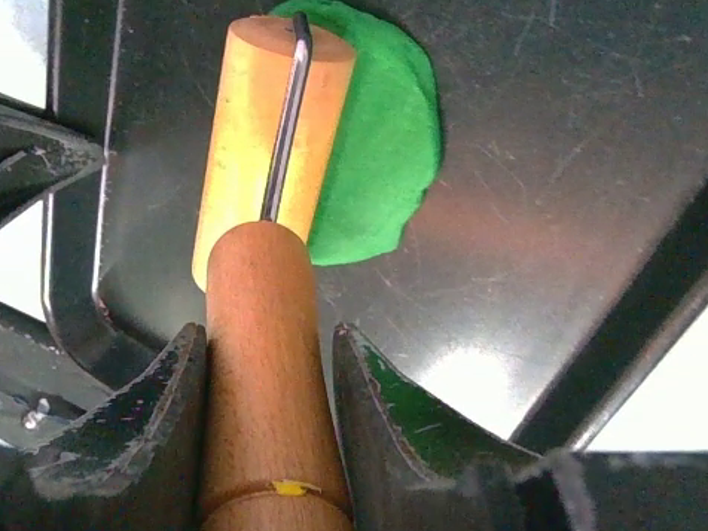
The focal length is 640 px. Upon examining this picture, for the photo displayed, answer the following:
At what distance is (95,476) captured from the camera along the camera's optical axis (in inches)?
2.52

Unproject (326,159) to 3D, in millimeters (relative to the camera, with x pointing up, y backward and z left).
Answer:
(34, -206, 9)

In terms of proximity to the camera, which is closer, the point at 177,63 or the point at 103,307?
the point at 177,63

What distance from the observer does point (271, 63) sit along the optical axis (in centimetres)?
17.7

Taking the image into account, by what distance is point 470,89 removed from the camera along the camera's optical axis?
0.206 m

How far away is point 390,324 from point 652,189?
10.7cm

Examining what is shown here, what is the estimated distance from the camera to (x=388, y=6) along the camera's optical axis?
204mm

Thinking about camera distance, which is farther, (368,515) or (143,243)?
(143,243)

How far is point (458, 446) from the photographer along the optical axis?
0.265ft

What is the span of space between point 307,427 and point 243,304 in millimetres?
35

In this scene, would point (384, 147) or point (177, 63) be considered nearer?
point (384, 147)

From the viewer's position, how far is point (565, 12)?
18.6cm

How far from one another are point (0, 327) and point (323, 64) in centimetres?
31.1

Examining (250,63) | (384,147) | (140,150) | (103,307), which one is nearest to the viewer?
(250,63)

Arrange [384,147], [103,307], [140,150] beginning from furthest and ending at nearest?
1. [103,307]
2. [140,150]
3. [384,147]

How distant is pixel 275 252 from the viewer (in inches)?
5.98

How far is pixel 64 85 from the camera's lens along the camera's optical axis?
25.1cm

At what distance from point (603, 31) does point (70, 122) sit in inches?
8.08

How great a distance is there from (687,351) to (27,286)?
330 millimetres

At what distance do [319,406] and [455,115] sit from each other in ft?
0.412

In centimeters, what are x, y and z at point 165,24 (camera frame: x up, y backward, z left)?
(9.3, -23.9, 7.3)

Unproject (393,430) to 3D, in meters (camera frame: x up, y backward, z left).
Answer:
(-0.022, -0.086, -0.005)

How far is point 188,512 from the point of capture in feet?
0.312
